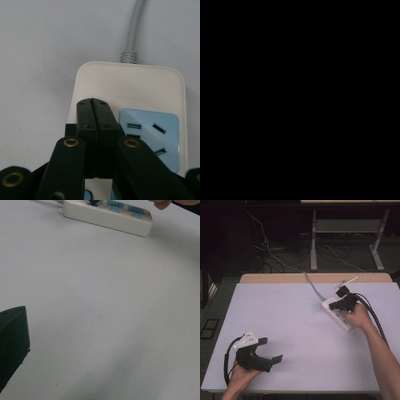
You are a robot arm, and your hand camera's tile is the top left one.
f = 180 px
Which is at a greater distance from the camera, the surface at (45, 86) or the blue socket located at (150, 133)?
the surface at (45, 86)

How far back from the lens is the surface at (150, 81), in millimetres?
124 millimeters

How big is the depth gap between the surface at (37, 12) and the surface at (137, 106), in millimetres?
67 millimeters

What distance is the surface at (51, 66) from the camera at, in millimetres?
160 millimeters

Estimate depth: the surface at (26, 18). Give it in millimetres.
182 millimeters

